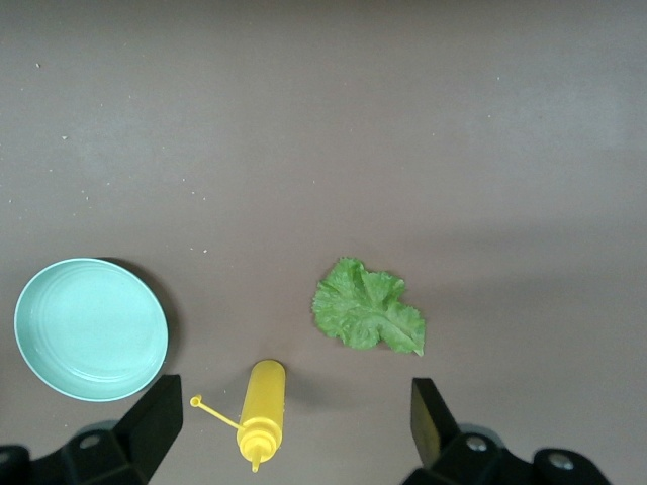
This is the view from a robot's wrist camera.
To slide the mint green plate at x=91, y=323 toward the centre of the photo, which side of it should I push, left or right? left
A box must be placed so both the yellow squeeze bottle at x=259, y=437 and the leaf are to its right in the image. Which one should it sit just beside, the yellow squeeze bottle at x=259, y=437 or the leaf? the yellow squeeze bottle
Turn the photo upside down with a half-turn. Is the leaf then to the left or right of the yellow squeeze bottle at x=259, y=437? left
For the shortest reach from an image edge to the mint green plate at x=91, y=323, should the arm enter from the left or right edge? left
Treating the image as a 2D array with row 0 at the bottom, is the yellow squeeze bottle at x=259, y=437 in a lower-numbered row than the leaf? yes
